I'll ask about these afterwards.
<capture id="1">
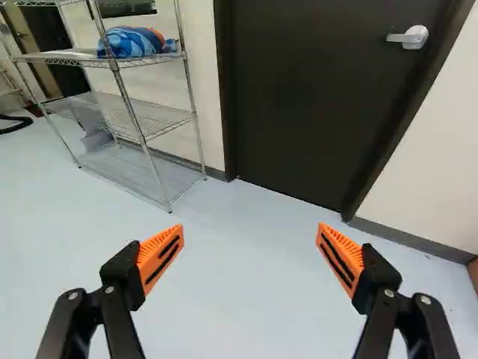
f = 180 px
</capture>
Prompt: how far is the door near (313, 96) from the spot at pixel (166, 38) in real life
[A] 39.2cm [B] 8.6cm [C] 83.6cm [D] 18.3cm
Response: C

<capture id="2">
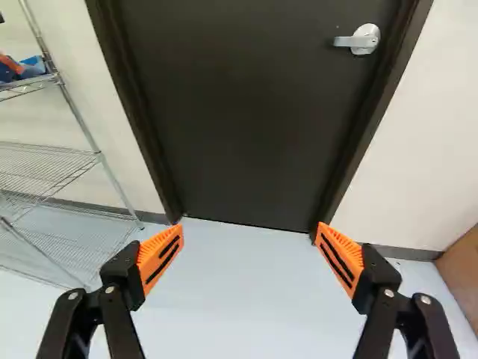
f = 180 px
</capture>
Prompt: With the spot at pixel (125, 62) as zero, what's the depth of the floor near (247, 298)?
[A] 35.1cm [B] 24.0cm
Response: B

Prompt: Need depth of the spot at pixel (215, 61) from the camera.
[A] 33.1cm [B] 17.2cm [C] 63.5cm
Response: C

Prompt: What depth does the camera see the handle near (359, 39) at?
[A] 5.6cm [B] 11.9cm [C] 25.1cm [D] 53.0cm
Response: D

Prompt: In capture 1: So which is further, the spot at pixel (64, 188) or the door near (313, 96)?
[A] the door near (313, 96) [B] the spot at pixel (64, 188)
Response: B

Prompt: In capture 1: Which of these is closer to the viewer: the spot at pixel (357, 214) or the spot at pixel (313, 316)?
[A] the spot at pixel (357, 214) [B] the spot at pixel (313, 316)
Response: B

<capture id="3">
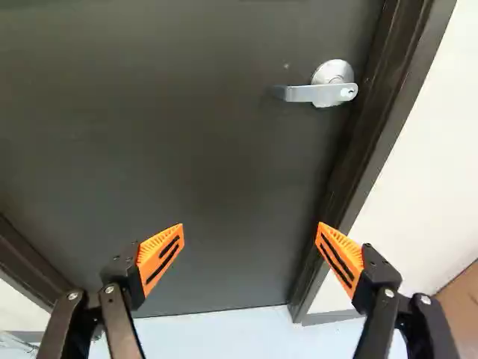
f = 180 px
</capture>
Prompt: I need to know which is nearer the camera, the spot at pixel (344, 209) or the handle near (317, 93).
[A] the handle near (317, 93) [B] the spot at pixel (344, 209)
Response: A

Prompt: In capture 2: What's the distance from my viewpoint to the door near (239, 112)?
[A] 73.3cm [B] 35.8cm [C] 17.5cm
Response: A

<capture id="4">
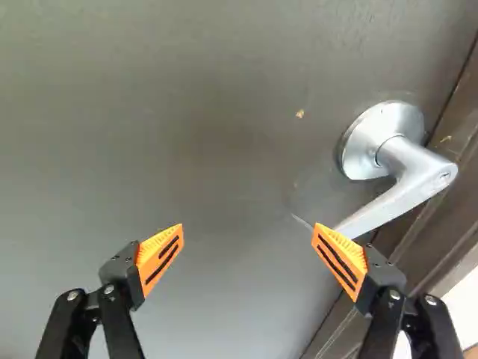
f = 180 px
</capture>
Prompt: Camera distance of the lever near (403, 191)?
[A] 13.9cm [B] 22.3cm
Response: A

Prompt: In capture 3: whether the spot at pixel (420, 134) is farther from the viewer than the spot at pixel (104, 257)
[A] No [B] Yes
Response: A

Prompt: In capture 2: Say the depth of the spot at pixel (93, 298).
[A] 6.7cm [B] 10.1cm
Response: B

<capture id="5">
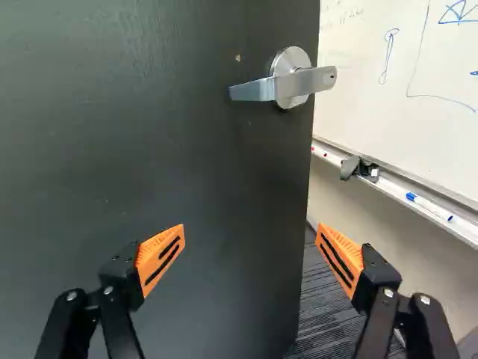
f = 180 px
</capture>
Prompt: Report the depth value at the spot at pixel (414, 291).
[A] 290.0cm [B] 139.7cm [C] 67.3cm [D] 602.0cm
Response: C

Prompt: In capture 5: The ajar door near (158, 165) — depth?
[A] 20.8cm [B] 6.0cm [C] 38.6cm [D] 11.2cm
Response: A

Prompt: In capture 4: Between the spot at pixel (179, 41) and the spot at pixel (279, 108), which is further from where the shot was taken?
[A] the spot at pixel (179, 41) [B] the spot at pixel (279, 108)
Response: B

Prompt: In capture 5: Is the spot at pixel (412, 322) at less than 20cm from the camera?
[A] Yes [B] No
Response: A

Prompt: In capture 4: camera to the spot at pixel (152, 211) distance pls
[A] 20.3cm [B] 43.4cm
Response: A

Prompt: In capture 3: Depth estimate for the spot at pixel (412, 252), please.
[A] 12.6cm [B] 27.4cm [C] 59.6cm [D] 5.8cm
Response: C

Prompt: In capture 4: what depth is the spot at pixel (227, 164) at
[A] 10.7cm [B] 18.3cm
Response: B

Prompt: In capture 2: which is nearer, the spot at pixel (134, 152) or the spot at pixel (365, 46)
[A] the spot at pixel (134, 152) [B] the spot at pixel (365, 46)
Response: B

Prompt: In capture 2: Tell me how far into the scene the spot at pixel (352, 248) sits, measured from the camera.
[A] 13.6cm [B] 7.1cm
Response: A

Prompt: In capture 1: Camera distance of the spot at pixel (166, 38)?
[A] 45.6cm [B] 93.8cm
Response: B

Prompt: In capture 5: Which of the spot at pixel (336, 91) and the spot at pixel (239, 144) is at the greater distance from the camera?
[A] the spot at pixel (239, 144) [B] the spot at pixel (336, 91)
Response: B

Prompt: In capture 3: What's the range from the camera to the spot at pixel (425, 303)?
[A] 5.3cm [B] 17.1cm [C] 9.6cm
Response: C

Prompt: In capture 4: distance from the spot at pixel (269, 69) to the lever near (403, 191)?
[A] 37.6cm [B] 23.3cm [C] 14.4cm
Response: C

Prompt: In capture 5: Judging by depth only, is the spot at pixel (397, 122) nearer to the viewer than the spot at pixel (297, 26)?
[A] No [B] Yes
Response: A

